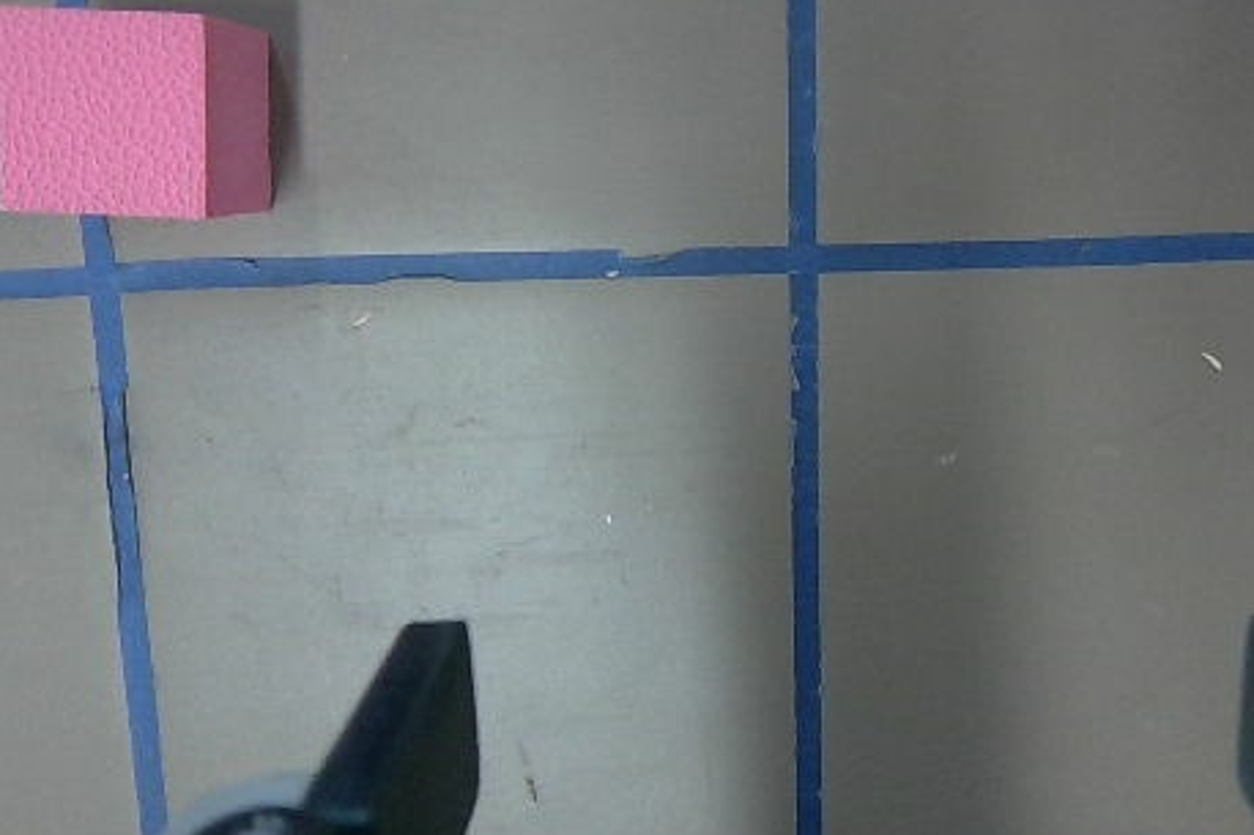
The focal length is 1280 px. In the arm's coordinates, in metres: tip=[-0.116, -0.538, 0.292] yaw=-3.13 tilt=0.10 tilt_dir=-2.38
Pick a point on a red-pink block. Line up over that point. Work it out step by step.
Red-pink block: pixel (130, 113)
Going straight down, the gripper lands at: (753, 334)
Offset right in the image ≈ -0.182 m
Offset up in the image ≈ 0.078 m
Image right, in the arm's axes = (cos(yaw), sin(yaw)) = (cos(-3.13), sin(-3.13)) = (-1.000, -0.012)
Image up, in the arm's axes = (-sin(yaw), cos(yaw)) = (0.012, -1.000)
Move = offset right × image right + offset up × image up = -0.182 × (-1.000, -0.012) + 0.078 × (0.012, -1.000) = (0.183, -0.076) m
Target = tip + move = (-0.116, -0.538) + (0.183, -0.076) = (0.067, -0.614) m
Distance to move = √(0.183² + (-0.076)²) = 0.198 m
Already lined up (within 0.02 m)? 0.198 ≥ 0.02, so no
